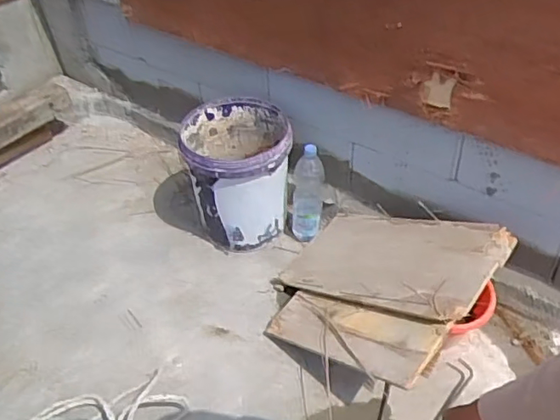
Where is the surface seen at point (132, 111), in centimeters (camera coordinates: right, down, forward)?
(-51.7, -34.7, 197.1)

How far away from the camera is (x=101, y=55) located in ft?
6.404

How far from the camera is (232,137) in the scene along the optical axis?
63.44 inches

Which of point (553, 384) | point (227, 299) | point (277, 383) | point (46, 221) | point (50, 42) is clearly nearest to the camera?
point (553, 384)

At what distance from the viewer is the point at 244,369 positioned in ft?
4.377

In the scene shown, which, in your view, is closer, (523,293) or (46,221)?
(523,293)

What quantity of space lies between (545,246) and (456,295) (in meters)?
0.314

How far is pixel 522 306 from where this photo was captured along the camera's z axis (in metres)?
1.380

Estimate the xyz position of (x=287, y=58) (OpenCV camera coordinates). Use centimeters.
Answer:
(2.0, -38.7, 141.9)

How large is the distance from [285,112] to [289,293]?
1.581 feet

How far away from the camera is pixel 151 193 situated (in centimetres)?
178.0

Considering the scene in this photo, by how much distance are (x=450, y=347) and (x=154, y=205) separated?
956 millimetres

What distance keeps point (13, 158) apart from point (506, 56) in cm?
154.8

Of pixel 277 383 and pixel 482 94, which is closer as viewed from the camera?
pixel 482 94

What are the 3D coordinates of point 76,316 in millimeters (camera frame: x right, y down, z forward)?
(-529, 277, 1465)

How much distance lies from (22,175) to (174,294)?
2.383 ft

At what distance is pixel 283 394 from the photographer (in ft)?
4.204

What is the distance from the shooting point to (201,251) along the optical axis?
5.243ft

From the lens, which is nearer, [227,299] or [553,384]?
[553,384]

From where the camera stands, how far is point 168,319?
4.759 feet

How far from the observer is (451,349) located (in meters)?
1.332

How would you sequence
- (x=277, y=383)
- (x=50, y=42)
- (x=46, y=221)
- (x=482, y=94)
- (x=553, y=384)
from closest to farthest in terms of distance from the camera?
1. (x=553, y=384)
2. (x=482, y=94)
3. (x=277, y=383)
4. (x=46, y=221)
5. (x=50, y=42)

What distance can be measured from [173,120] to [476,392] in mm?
1254
